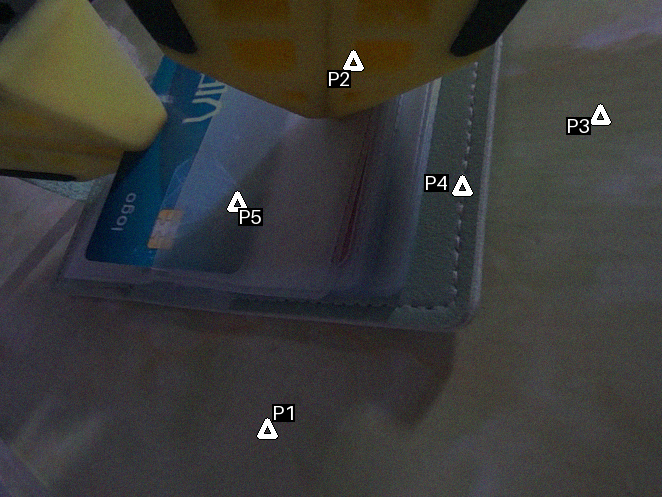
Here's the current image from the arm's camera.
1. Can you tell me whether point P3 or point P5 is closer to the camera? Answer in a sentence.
From the camera's viewpoint, the closer of point P3 and point P5 is point P3.
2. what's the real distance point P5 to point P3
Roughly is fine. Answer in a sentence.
The vector from point P5 to point P3 has a length of 3 inches.
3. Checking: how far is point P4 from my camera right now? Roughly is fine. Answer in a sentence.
Point P4 is at a depth of 3 inches.
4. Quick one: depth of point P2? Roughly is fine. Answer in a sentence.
The z-distance from the camera to point P2 is 3 inches.
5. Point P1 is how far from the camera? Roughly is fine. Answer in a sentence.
Seen from the camera, point P1 lies at a depth of 3 inches.
